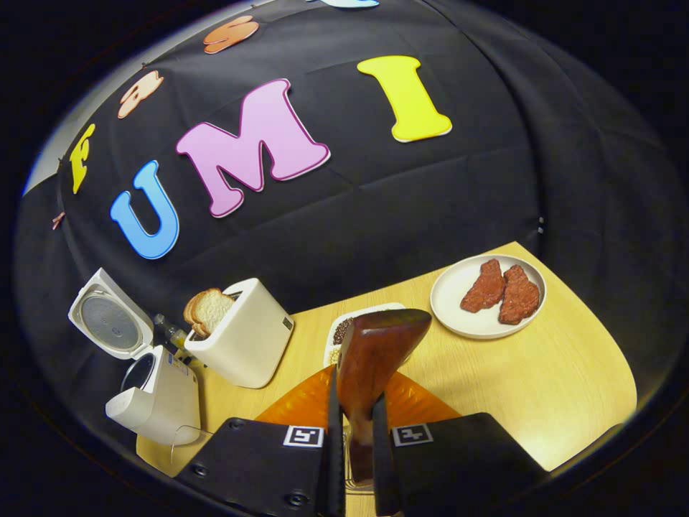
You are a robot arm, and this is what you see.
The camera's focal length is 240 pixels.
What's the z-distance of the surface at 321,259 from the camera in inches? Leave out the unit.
24.0

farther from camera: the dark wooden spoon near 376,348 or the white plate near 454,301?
white plate

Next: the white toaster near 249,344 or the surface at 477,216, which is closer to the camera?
white toaster near 249,344

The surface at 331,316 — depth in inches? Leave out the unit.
19.8

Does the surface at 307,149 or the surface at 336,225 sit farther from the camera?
surface at 336,225

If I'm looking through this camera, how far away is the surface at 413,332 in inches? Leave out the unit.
2.9

